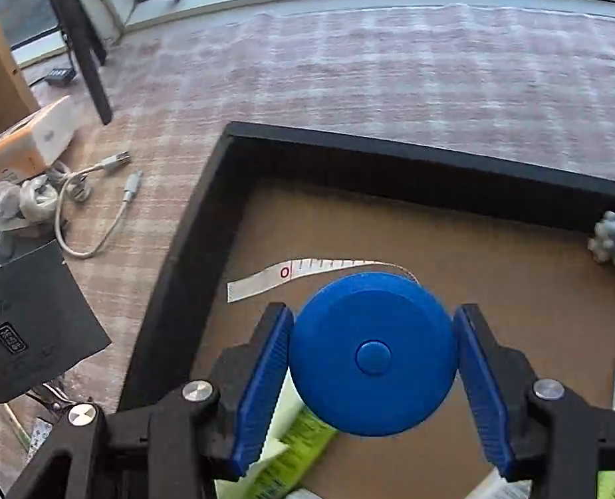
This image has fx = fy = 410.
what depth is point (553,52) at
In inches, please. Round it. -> 11 in, roughly.
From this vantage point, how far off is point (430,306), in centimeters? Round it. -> About 11 cm.
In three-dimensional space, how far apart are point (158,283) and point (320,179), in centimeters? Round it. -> I'd say 13 cm.
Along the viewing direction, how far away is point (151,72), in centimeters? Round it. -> The depth is 38 cm.
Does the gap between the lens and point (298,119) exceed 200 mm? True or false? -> True
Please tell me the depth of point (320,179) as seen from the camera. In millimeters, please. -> Looks like 274 mm.
